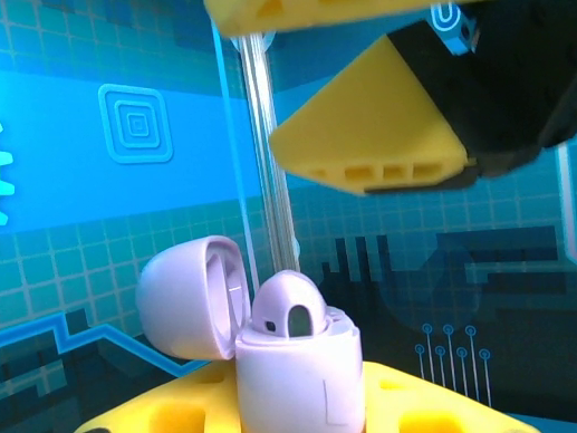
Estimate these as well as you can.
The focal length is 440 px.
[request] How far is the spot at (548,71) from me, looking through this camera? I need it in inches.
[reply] 4.5 inches.
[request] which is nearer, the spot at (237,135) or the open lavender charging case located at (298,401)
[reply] The open lavender charging case located at (298,401).
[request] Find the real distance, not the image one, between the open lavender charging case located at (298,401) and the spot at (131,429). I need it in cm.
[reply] 2.4 centimetres.
